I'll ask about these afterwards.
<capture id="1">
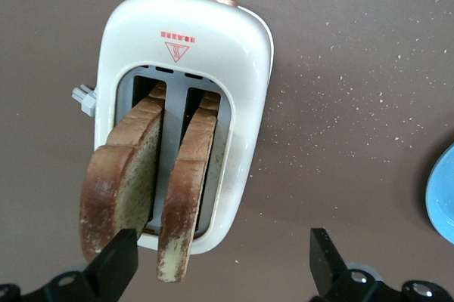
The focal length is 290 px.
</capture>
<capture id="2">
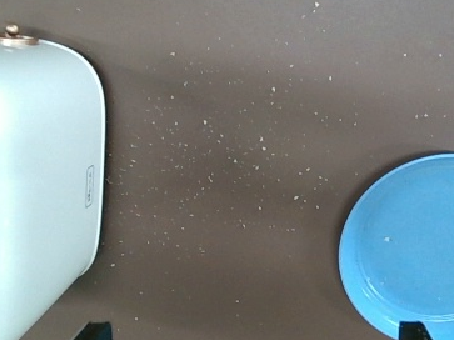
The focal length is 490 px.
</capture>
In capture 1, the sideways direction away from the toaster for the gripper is right.
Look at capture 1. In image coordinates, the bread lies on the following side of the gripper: left.
